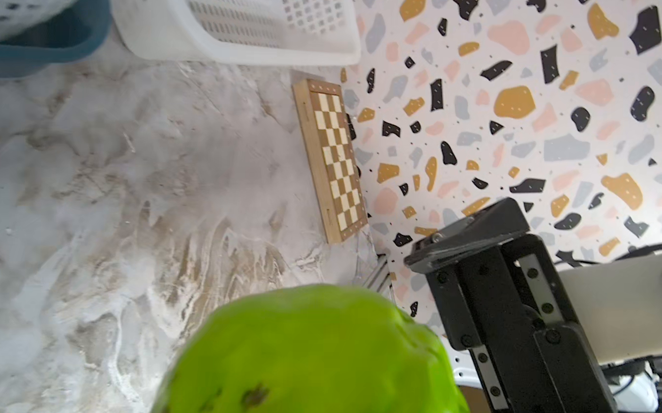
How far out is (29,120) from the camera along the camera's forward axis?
0.220 m

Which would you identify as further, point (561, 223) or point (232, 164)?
point (561, 223)

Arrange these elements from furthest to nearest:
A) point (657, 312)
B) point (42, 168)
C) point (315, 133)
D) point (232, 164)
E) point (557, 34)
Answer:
point (557, 34)
point (315, 133)
point (232, 164)
point (42, 168)
point (657, 312)

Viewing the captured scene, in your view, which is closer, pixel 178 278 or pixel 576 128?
pixel 178 278

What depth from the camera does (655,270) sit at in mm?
158

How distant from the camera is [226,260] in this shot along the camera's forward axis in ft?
1.147

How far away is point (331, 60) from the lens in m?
0.415

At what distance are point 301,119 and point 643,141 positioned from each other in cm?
56.3

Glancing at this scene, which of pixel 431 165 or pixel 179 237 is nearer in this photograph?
pixel 179 237

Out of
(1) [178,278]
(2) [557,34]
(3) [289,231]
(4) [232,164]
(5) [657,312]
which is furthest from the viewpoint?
(2) [557,34]

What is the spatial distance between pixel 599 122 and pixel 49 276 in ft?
2.520

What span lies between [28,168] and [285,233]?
28.1 cm

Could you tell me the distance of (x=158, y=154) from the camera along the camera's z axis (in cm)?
30.1

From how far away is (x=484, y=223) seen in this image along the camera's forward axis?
180 mm

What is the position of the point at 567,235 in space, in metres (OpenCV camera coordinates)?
(0.449, 0.056, 0.646)

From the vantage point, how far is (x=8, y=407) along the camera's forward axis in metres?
0.177

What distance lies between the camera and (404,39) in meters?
0.683

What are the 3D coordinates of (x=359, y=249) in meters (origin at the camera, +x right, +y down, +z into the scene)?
(0.055, 0.084, 0.660)

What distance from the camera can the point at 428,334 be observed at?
0.261 feet

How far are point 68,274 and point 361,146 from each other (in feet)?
2.012

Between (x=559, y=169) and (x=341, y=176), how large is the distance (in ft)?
1.325

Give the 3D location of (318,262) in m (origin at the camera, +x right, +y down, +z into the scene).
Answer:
(-0.021, 0.085, 0.514)

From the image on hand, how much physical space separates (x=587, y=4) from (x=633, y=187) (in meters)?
0.289
